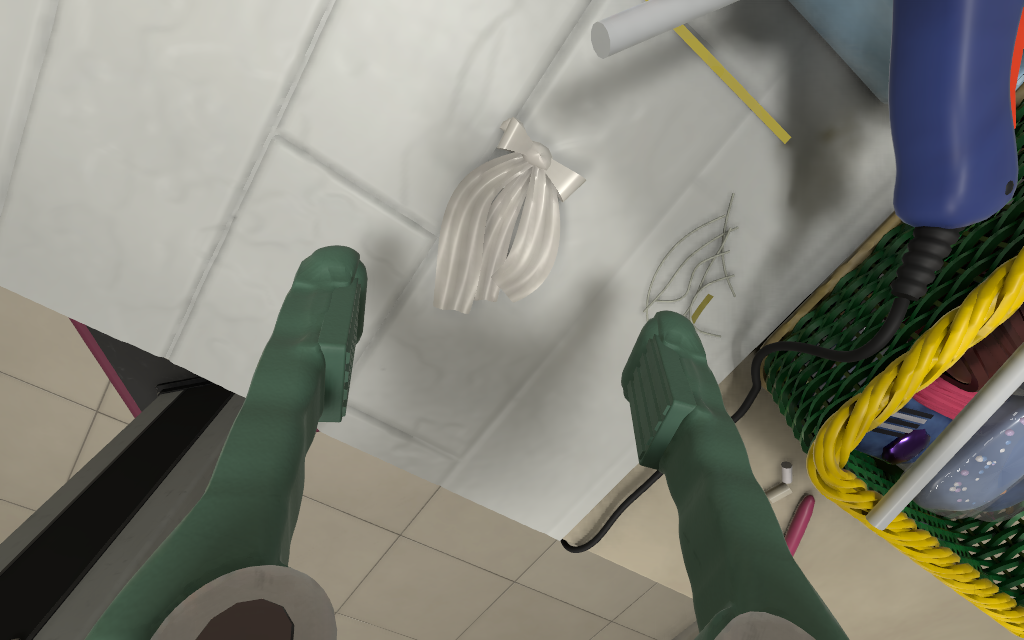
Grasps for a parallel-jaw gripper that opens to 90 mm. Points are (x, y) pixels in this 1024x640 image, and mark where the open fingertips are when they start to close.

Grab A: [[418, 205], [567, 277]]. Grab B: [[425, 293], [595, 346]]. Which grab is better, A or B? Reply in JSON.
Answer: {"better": "A", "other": "slips"}

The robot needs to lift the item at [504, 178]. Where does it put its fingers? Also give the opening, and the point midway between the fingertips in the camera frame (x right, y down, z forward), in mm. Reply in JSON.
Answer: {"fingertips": [[418, 205], [579, 247]], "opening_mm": 74, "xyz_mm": [-5, -41, 207]}

